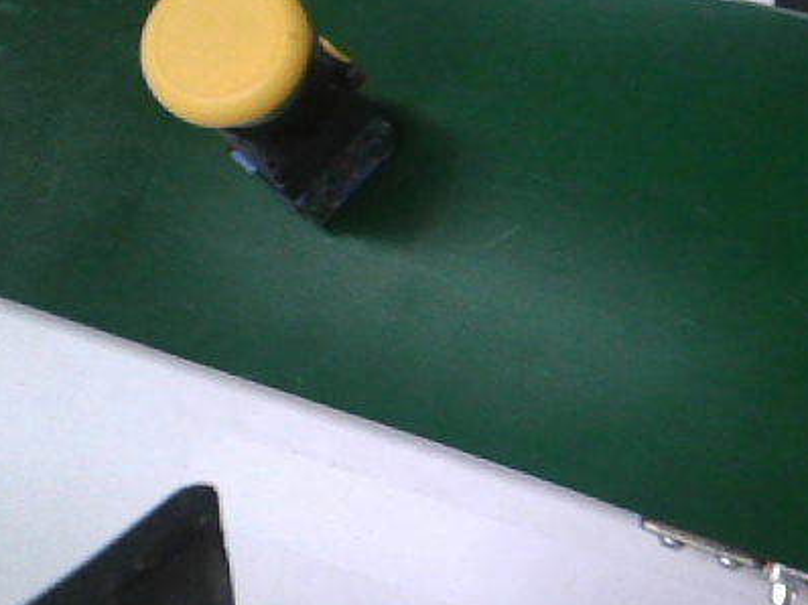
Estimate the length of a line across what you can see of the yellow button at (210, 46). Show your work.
True span ≈ 3.5 cm
Endpoints: (141, 46), (311, 46)
Span in the image = 311 - 141 = 170 px
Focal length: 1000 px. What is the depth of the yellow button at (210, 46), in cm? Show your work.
Distance = focal length * true span / span in the image = 1000 * 3.5 / 170 = 20.6 cm
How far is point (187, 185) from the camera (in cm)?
30.0
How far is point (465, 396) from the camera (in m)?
0.276
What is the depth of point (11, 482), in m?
0.355
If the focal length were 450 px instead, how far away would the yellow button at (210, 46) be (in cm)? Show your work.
Distance = focal length * true span / span in the image = 450 * 3.5 / 170 = 9.3 cm
